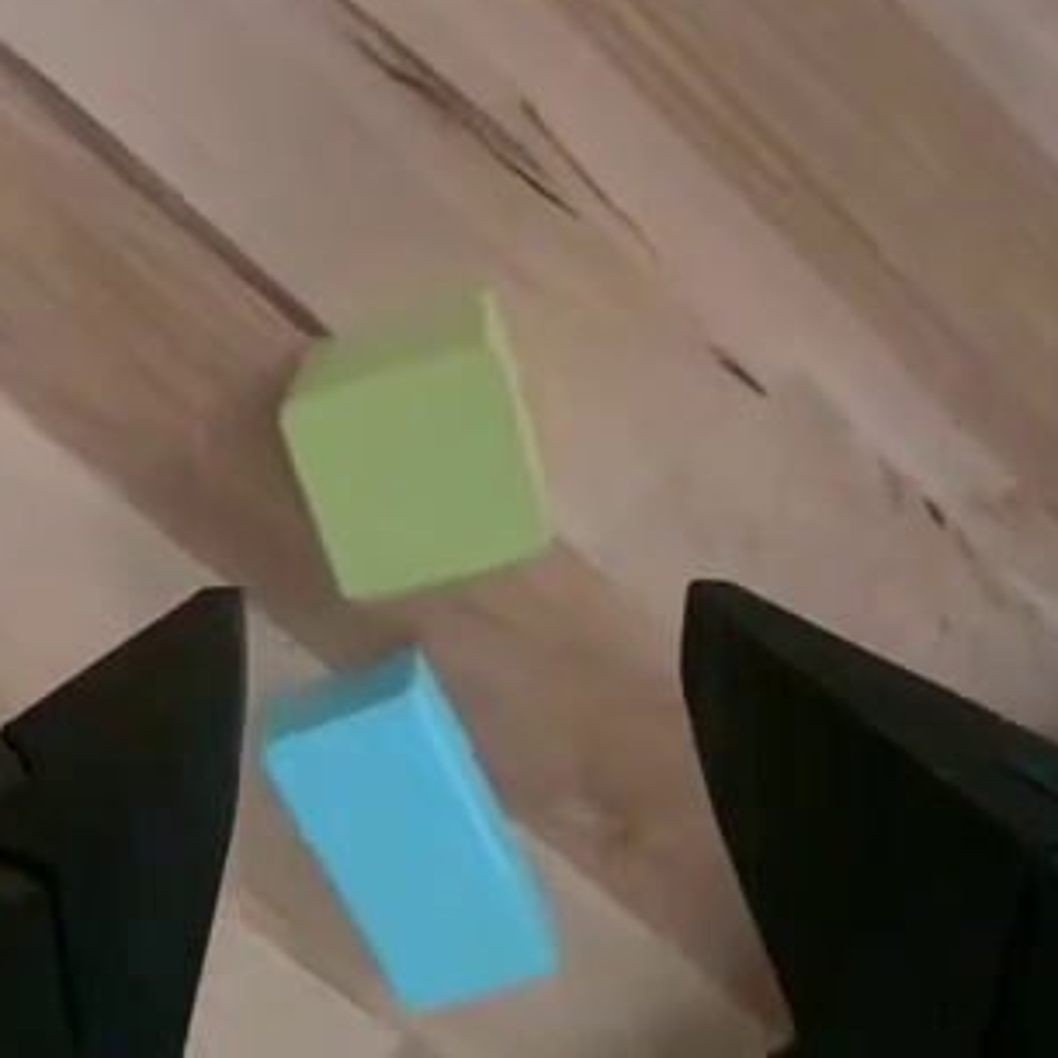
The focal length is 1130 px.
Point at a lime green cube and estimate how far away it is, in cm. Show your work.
Location: (421, 449)
Edges: (300, 483), (532, 413)
Apparent span = √((532 − 300)² + (483 − 413)²) = 242 px
Real span ≈ 3.2 cm
Depth = focal length × real span / apparent span = 1130 × 3.2 / 242 = 14.9 cm
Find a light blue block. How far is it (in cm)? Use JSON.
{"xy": [407, 830], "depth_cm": 18.6}
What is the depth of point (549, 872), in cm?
20.5
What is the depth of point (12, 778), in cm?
6.8
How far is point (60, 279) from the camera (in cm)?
17.2
